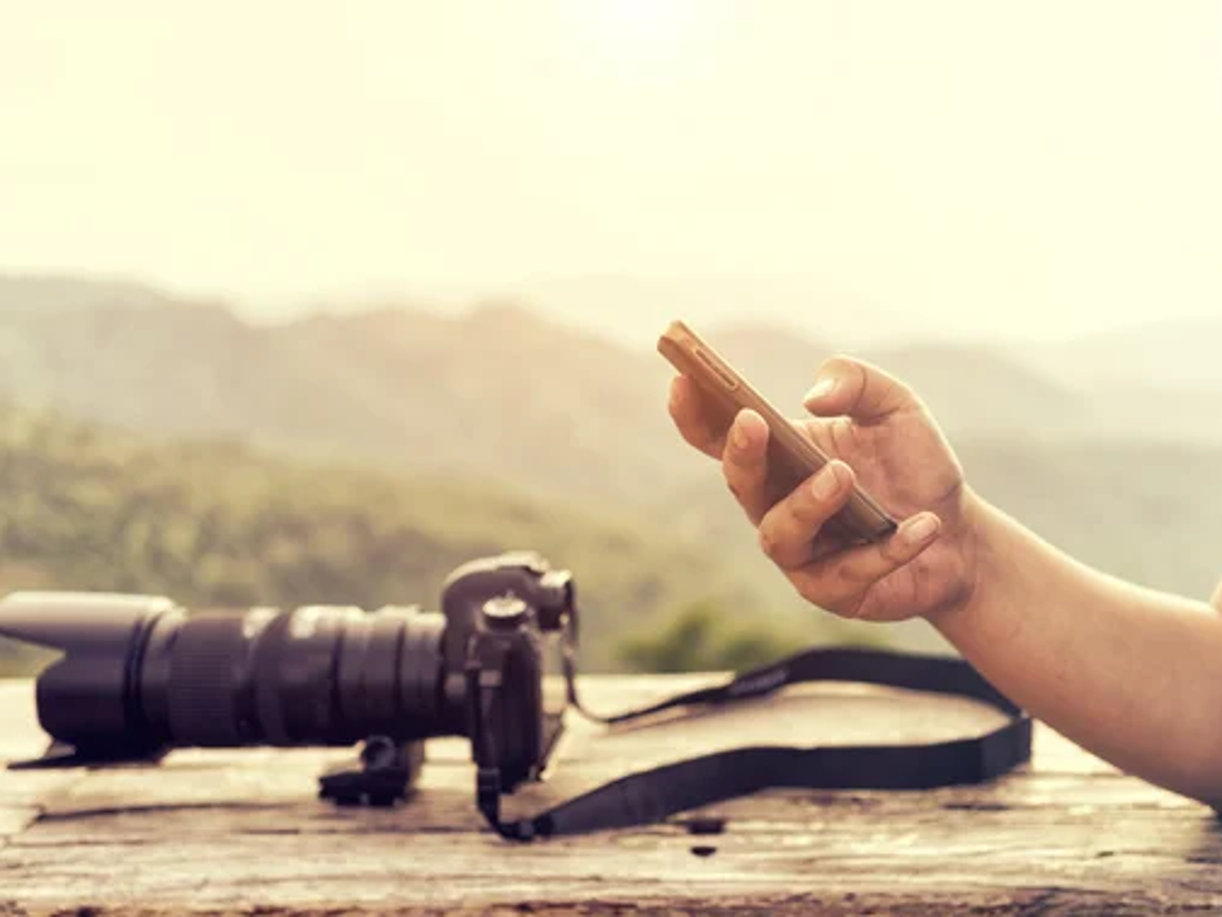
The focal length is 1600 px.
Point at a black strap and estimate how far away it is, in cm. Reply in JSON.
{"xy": [789, 760], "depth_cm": 96.0}
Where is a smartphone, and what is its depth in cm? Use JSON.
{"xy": [781, 435], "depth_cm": 76.0}
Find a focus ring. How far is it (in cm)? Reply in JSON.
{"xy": [207, 682], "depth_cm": 95.0}
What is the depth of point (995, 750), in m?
0.978
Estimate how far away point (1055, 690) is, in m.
0.862
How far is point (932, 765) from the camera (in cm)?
95.4
